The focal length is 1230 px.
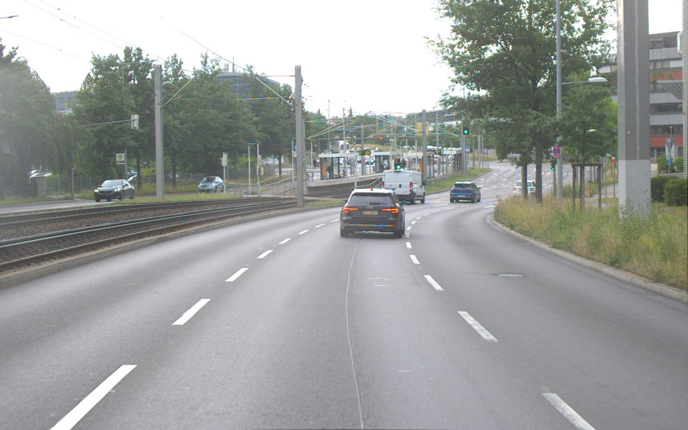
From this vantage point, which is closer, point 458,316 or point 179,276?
point 458,316

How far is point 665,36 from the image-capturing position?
28.1m

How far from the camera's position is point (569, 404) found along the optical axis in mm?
8868

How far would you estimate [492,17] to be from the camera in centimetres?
4516

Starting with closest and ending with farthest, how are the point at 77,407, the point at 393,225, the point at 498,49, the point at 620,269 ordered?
the point at 77,407
the point at 620,269
the point at 393,225
the point at 498,49

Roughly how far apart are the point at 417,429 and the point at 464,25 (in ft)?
130

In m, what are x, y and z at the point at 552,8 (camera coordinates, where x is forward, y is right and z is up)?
(45.78, 7.84, 7.48)

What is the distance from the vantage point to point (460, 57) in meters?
47.7

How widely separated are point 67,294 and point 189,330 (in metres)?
4.24

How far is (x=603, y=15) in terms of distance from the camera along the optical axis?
48529 millimetres

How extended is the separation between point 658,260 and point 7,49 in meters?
64.2

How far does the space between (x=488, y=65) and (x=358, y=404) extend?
38958 millimetres

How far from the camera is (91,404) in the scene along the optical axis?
27.7 feet

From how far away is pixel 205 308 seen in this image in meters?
15.0

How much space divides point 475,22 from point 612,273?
28.4 metres

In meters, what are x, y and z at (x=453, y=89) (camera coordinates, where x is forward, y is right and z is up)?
(47.85, 4.33, 4.69)

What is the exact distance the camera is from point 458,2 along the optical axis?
4805cm

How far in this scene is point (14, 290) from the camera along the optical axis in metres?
16.8

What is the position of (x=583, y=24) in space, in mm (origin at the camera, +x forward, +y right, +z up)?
(45273, 8932, 6835)

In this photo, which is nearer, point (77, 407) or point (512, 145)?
point (77, 407)

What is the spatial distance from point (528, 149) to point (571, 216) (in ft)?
110

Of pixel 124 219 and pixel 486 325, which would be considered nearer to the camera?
pixel 486 325

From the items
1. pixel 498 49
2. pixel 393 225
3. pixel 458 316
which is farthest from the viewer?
pixel 498 49
